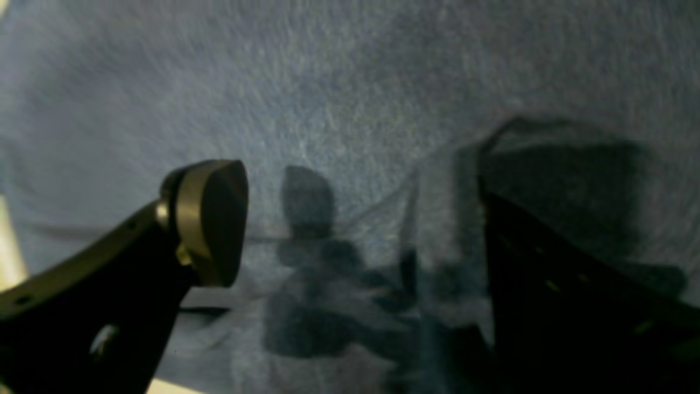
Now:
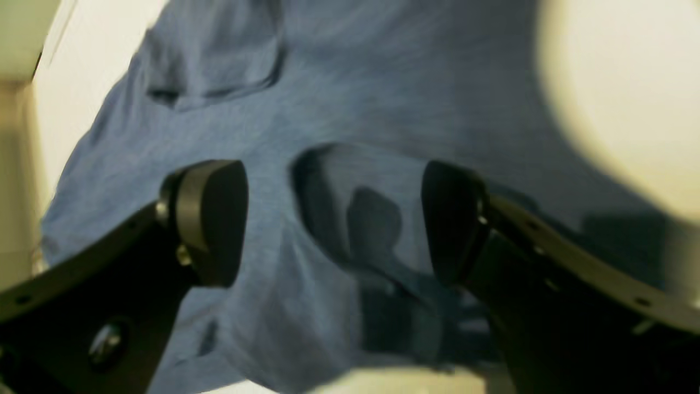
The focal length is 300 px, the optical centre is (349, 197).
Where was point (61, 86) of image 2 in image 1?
out of view
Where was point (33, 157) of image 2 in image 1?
out of view
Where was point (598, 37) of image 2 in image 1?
out of view
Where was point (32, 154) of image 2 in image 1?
out of view
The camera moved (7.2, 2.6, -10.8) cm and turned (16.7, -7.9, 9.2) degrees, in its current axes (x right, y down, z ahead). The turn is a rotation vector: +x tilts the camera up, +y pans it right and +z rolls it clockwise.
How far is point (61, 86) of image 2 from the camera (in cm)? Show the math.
Same point in image 1: out of view, so can't triangulate
Depth by eye ~ 48.3 cm
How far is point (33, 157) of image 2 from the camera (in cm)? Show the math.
Same point in image 1: out of view, so can't triangulate
Depth by eye ~ 56.8 cm
